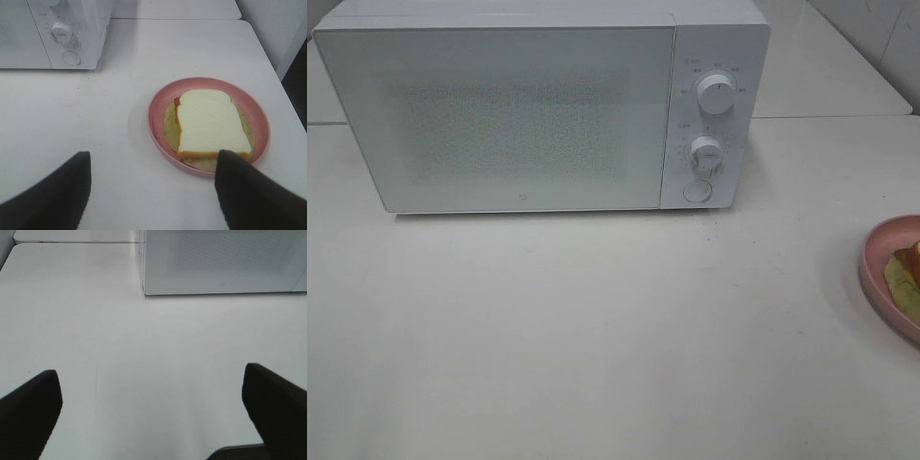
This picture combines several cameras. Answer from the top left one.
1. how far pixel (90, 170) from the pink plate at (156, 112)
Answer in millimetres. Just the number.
331
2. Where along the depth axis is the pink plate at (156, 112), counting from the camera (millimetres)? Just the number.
447
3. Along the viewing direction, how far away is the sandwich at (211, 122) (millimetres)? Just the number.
383
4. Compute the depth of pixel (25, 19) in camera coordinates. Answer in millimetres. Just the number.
435
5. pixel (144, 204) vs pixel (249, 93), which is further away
pixel (249, 93)
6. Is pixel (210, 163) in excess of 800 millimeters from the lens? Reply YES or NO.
NO
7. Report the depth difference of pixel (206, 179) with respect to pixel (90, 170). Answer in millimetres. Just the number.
252
